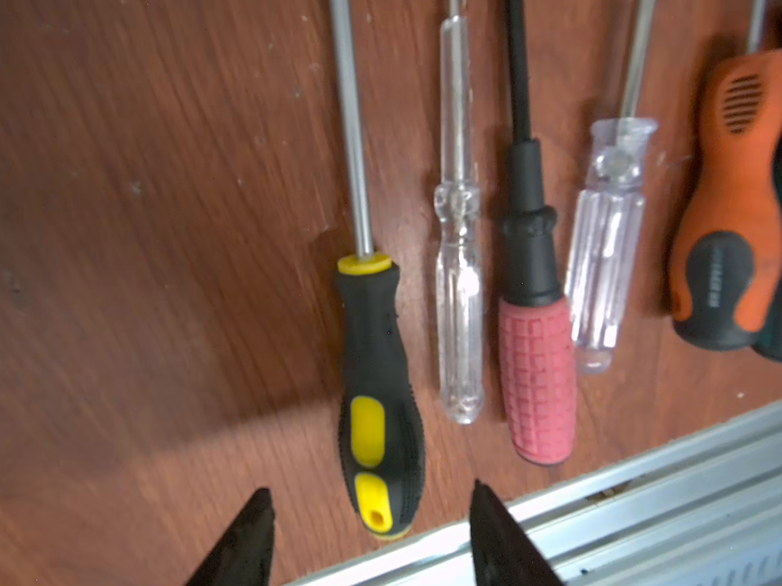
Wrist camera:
The hand-frame displacement from the fingertips to the screwdriver at 381,435 is 0.1 centimeters right, 0.4 centimeters up and 1.4 centimeters forward.
